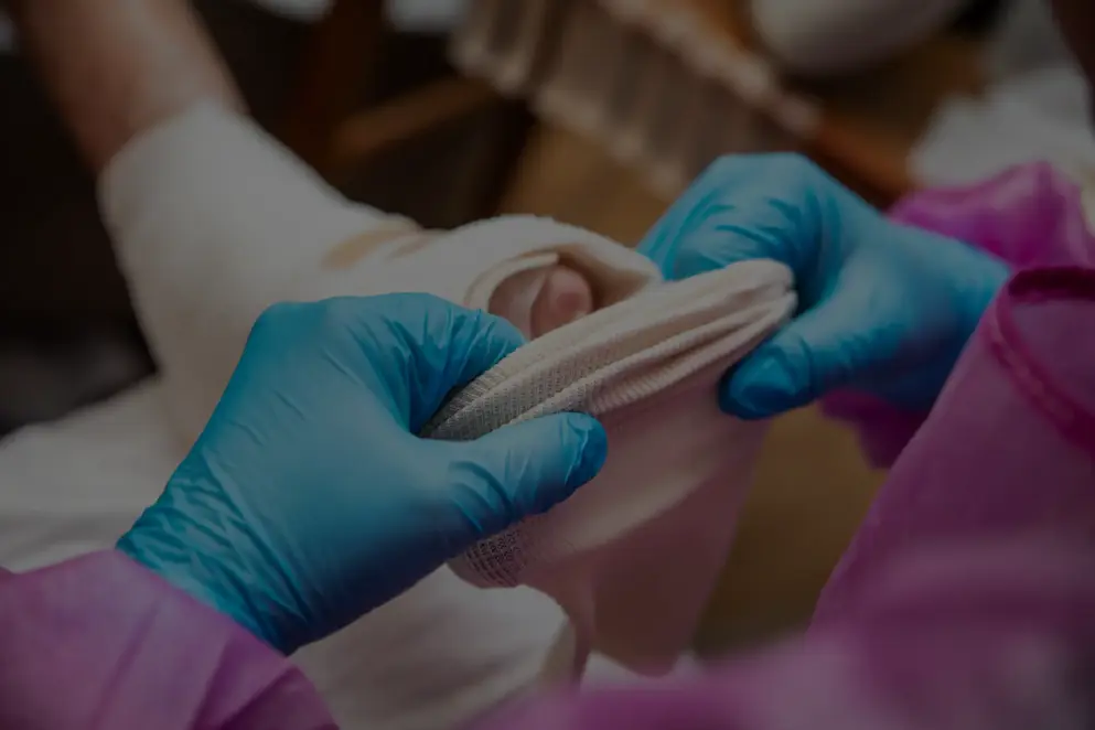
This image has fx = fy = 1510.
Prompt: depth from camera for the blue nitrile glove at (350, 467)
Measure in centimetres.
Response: 46.5 cm.

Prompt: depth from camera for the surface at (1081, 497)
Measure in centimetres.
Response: 41.2 cm.

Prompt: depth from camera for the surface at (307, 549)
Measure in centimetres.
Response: 45.9 cm.

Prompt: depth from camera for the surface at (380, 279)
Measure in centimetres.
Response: 54.3 cm.

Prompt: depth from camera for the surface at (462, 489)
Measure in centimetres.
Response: 46.9 cm.

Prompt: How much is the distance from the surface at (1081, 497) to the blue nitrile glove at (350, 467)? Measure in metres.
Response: 0.213 m.

